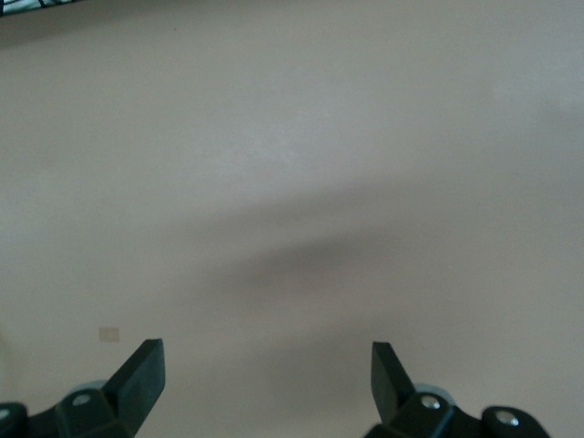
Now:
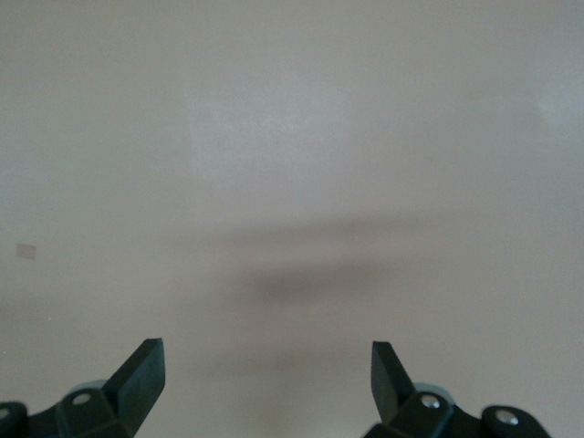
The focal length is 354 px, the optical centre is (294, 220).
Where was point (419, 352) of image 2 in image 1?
[530, 374]
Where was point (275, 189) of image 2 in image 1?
[361, 230]
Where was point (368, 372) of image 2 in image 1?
[479, 403]
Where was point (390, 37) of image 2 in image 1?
[460, 56]
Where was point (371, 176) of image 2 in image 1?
[459, 201]
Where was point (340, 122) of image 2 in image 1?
[420, 151]
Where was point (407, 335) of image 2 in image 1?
[515, 358]
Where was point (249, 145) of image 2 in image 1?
[329, 189]
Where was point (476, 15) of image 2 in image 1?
[549, 18]
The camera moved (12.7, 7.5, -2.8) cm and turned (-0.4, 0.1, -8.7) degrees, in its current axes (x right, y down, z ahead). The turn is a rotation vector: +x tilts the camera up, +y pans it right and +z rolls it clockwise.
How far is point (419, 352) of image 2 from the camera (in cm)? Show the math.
Match in image 1: (530, 374)
Lens distortion: small
Corrected for the turn = (530, 374) rotated by (0.4, -0.1, 8.7) degrees = (503, 405)
Disparity in x = 503 − 419 = 84 px
Pixels from centre = 503 − 294 = 209 px
Depth = (focal length × move right − pixels from centre × move ahead) / disparity = (354 × 12.7 − 209 × (-2.8)) / 84 = (4495.8 − (-585.2)) / 84 = 5081 / 84 = 60.5 cm
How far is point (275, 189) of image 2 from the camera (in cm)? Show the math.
Match in image 1: (361, 230)
Lens distortion: small
Corrected for the turn = (361, 230) rotated by (0.4, -0.1, 8.7) degrees = (358, 237)
Disparity in x = 358 − 275 = 83 px
Pixels from centre = 358 − 294 = 64 px
Depth = (focal length × move right − pixels from centre × move ahead) / disparity = (354 × 12.7 − 64 × (-2.8)) / 83 = (4495.8 − (-179.2)) / 83 = 4675 / 83 = 56.3 cm
